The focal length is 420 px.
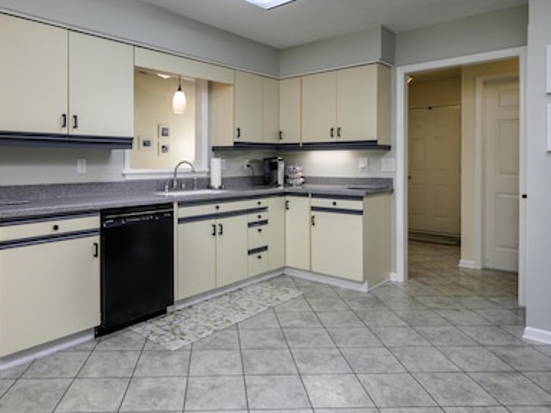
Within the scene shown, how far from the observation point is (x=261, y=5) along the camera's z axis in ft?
10.5

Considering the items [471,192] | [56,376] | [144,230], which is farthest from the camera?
[471,192]

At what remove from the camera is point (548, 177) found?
2716mm

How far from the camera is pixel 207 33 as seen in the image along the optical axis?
3876mm

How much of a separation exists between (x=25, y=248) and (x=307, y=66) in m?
3.26

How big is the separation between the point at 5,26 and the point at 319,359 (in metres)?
2.84

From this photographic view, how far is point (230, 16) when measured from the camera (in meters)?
3.65

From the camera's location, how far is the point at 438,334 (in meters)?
2.90

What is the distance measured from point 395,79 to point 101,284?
3309 millimetres

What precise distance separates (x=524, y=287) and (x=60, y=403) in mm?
3445

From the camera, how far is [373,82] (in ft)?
13.1

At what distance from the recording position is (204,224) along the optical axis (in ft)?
11.6

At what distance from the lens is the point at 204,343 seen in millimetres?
2798

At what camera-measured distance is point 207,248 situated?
11.7 feet

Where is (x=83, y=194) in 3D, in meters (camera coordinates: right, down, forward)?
(-1.51, -0.10, 3.29)

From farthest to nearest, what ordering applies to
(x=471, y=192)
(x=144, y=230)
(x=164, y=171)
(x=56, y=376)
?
1. (x=471, y=192)
2. (x=164, y=171)
3. (x=144, y=230)
4. (x=56, y=376)

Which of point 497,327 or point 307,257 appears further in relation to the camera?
point 307,257

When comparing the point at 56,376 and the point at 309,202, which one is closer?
the point at 56,376

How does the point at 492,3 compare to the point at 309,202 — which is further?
the point at 309,202

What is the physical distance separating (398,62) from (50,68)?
10.2 feet

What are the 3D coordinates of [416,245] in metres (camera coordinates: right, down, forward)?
(2.15, 0.60, 6.29)

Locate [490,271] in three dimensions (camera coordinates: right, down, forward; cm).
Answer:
(242, 73, 467)

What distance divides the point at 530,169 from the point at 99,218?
290 centimetres
